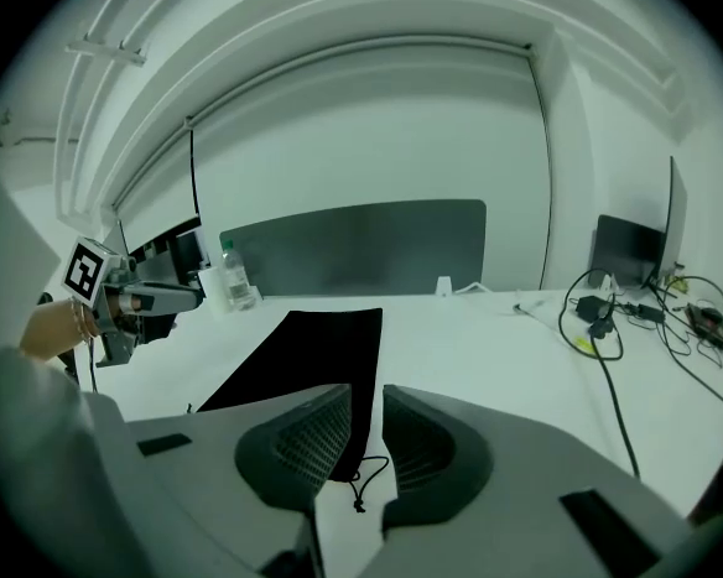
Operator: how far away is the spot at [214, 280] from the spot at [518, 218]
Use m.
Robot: 1.095 m.
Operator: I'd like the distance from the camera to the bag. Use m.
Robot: 0.331 m.
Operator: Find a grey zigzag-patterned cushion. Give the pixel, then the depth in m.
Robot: I don't see any grey zigzag-patterned cushion in this image.
